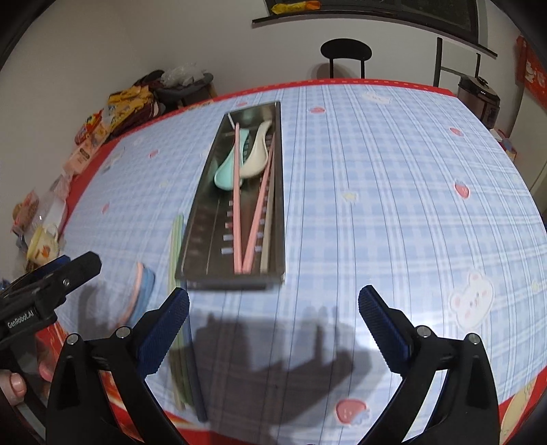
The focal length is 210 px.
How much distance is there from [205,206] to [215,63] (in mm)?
1190

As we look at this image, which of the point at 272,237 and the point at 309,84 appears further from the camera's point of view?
the point at 309,84

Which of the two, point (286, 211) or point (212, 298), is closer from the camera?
point (212, 298)

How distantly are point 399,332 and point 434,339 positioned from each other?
0.053 feet

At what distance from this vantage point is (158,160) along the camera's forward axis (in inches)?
14.49

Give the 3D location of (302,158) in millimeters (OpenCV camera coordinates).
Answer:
(39, -91, 265)

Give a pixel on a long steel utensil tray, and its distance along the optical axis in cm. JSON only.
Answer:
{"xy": [280, 191], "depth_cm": 18.8}

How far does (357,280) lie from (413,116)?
318 mm

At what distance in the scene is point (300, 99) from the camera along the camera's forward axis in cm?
36.7

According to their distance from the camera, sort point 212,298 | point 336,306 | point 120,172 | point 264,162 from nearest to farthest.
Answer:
1. point 336,306
2. point 212,298
3. point 264,162
4. point 120,172

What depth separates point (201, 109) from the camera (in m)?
0.461

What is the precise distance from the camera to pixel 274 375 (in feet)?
0.465

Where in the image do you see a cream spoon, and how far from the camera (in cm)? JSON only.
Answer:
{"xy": [256, 153], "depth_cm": 27.2}

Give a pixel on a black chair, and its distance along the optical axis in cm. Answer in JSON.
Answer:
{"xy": [345, 55], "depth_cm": 68.9}

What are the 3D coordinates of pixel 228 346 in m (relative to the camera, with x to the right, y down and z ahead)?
(-0.039, 0.105, 0.162)

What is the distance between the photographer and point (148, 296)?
204 millimetres

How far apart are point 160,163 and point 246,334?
0.351 metres

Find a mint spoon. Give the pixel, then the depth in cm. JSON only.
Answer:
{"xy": [227, 170], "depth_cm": 25.1}

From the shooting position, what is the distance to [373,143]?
0.831 ft

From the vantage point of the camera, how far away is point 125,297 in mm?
213

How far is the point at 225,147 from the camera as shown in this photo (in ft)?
0.942
